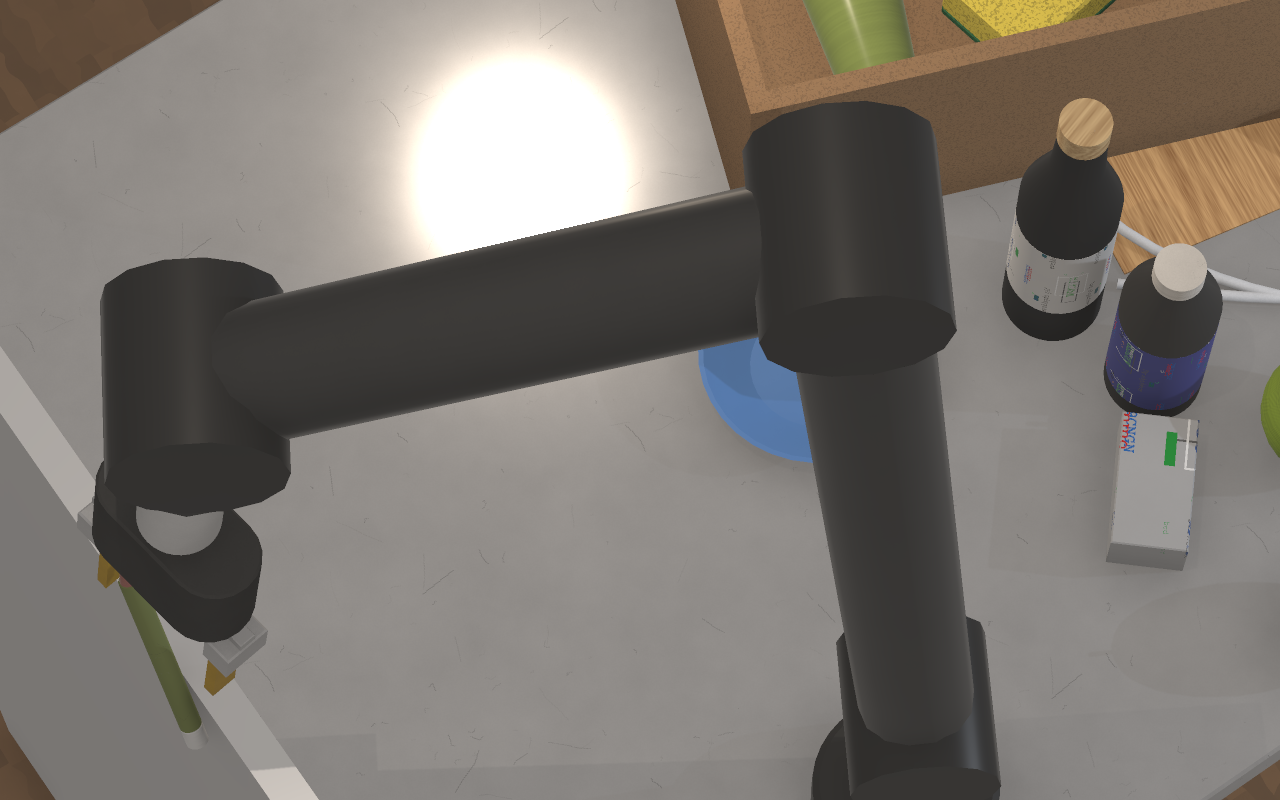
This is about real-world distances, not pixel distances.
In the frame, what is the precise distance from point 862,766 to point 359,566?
0.380 meters

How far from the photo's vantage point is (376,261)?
8.793 feet

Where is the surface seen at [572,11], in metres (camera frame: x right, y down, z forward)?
(-0.042, -0.240, 2.747)

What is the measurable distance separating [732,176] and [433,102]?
195mm

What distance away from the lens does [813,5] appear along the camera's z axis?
8.836ft

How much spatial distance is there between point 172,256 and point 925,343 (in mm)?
940

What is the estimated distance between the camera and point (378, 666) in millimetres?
2579

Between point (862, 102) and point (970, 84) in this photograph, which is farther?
point (970, 84)

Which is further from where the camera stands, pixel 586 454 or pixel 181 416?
pixel 586 454

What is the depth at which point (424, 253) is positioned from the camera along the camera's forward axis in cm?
268.2

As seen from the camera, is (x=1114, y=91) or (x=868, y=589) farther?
(x=1114, y=91)

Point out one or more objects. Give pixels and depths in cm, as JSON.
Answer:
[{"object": "marker", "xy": [165, 667], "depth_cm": 223.2}, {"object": "bottle", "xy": [1163, 333], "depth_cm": 253.5}]

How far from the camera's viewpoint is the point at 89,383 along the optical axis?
2649 mm

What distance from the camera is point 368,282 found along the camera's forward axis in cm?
190.6

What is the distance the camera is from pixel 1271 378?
8.523ft

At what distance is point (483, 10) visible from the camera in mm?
2747

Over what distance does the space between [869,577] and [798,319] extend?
1.140ft

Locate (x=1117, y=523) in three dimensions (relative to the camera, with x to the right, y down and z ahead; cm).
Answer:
(27.7, 7.2, 257.8)
